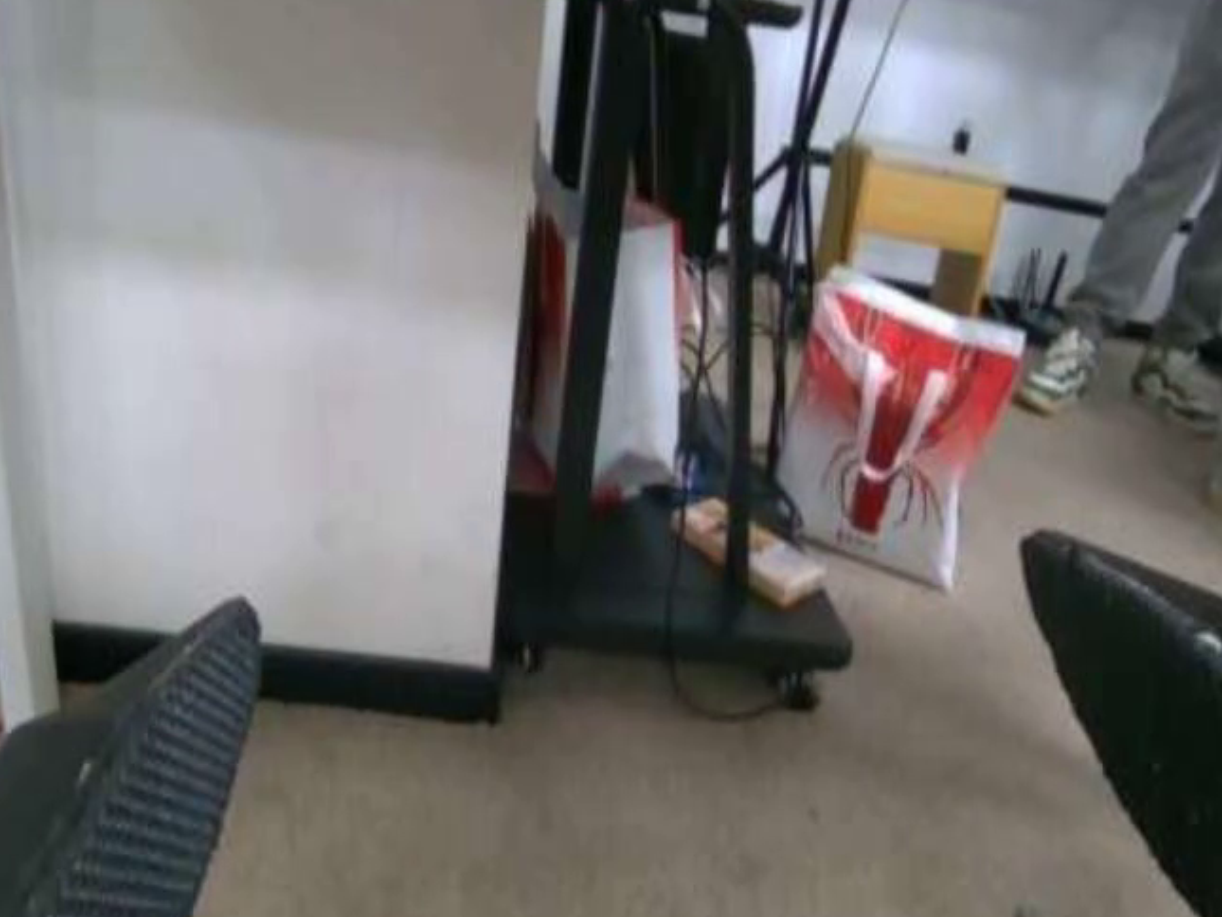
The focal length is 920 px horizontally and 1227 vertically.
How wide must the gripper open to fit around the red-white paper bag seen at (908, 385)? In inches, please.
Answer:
10.5 in.
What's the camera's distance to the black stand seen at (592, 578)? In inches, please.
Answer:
42.9 in.
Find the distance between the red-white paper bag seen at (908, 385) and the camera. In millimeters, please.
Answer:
1325 mm.
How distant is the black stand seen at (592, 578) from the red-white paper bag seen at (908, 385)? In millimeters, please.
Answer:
558 mm.
